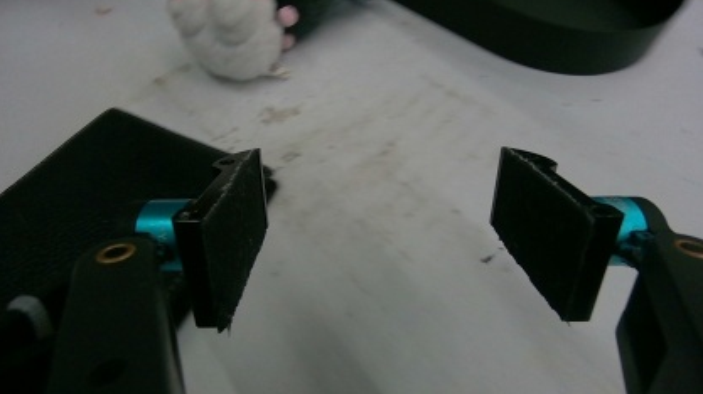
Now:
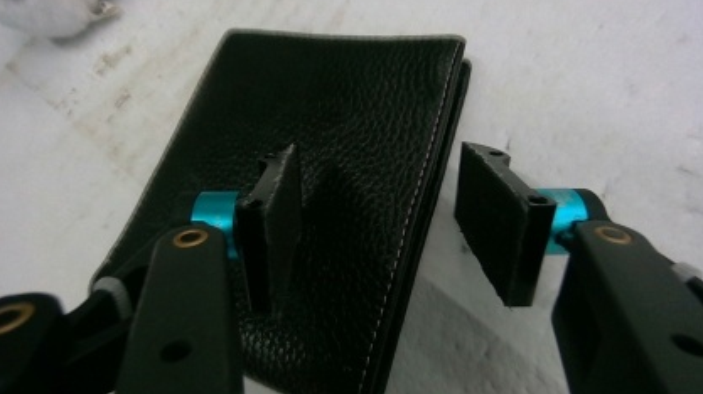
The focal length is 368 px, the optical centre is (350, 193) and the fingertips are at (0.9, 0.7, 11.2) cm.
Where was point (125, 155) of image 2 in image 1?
[296, 210]
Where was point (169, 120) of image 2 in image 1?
[344, 191]
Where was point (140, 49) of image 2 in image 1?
[309, 116]
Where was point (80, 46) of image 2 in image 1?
[242, 90]
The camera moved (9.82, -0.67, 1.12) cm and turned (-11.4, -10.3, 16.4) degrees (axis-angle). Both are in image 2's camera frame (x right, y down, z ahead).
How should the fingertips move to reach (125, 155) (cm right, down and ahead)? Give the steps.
Match in image 1: (296, 210)
Lens distortion: small
With the camera's turn undone = (296, 210) rotated by (11.4, 10.3, -16.4) degrees = (358, 142)
Parallax in x = 358 - 125 = 233 px
Pixels from centre = 358 - 350 = 8 px
Depth = (focal length × move right - pixels from centre × move ahead) / parallax = (368 × 9.82 - 8 × 1.12) / 233 = (3613.76 - 8.96) / 233 = 3604.8 / 233 = 15.5 cm
Right of the camera = (x - centre x) × depth / focal length = (125 - 350) × 15.5 / 368 = -9.5 cm
Down from the camera = (y - centre y) × depth / focal length = (155 - 193) × 15.5 / 368 = -1.6 cm
Offset = (right, down, depth) - fingertips = (-9.5, -1.6, 15.5) - (0.9, 0.7, 11.2) = (-10.4, -2.3, 4.3) cm
Between the fingers? no
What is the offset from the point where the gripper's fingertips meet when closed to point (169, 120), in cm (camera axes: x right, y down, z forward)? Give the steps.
Match in image 1: (344, 191)
Lens distortion: small
With the camera's turn undone = (344, 191) rotated by (11.4, 10.3, -16.4) degrees = (400, 109)
Parallax in x = 400 - 169 = 231 px
Pixels from centre = 400 - 350 = 50 px
Depth = (focal length × move right - pixels from centre × move ahead) / parallax = (368 × 9.82 - 50 × 1.12) / 231 = (3613.76 - 56) / 231 = 3557.76 / 231 = 15.4 cm
Right of the camera = (x - centre x) × depth / focal length = (169 - 350) × 15.4 / 368 = -7.6 cm
Down from the camera = (y - centre y) × depth / focal length = (120 - 193) × 15.4 / 368 = -3.1 cm
Offset = (right, down, depth) - fingertips = (-7.6, -3.1, 15.4) - (0.9, 0.7, 11.2) = (-8.5, -3.8, 4.2) cm
Between the fingers? no
